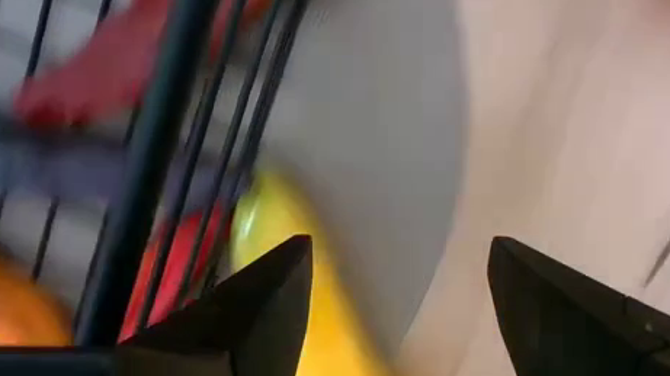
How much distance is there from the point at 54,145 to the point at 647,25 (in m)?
0.258

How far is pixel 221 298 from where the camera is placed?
0.247ft

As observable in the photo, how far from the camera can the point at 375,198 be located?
0.206 metres

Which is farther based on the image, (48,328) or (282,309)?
(48,328)

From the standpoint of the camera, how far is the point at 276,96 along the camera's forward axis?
8.26 inches

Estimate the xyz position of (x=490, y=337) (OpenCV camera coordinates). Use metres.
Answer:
(0.068, 0.065, 0.202)

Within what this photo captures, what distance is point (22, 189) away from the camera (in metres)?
0.230

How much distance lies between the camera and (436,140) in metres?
0.200

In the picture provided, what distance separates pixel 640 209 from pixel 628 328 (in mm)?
149

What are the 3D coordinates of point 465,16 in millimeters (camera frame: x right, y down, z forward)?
(55, -72, 194)

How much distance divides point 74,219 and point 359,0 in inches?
6.74

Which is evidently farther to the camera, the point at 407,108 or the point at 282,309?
the point at 407,108

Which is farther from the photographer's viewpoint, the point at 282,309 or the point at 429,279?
the point at 429,279

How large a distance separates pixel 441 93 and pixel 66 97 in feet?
0.539

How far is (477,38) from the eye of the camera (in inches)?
7.62

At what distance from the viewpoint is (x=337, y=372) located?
0.657 feet

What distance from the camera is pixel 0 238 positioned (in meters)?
0.244

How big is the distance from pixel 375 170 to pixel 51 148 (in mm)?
146

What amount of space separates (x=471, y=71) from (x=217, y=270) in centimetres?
14.3

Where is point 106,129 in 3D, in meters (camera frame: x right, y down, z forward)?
(-0.102, -0.026, 0.216)

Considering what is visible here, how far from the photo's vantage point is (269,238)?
199 millimetres
